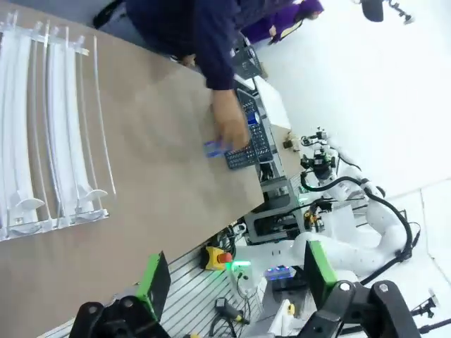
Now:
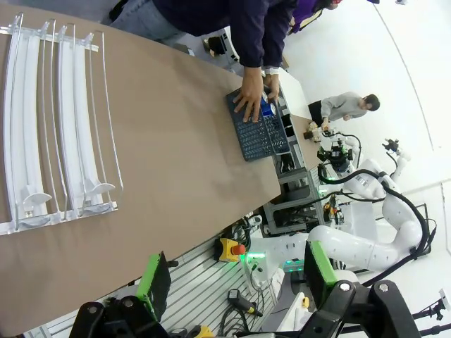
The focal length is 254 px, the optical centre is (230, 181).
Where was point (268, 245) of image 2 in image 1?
[253, 253]
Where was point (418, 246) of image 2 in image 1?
[404, 249]
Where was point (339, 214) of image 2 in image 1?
[319, 222]
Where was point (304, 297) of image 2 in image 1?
[290, 304]
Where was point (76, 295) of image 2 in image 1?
[66, 307]
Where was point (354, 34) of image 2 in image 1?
[334, 45]
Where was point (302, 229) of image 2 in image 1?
[283, 237]
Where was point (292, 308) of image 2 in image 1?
[278, 314]
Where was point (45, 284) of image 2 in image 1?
[37, 295]
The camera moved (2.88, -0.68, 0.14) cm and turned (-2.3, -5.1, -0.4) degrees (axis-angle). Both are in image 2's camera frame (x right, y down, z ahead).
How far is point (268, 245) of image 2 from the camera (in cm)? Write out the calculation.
Match in image 1: (253, 253)
Lens distortion: small
With the camera's turn undone = (253, 253) rotated by (2.3, 5.1, 0.4) degrees = (275, 243)
Shift in x = 275 - 268 = 7 px, too small to triangulate
Depth by eye ≈ 103.7 cm
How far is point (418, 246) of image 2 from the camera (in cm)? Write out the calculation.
Match in image 1: (404, 249)
Lens distortion: too large to triangulate
Depth by eye ≈ 69.1 cm
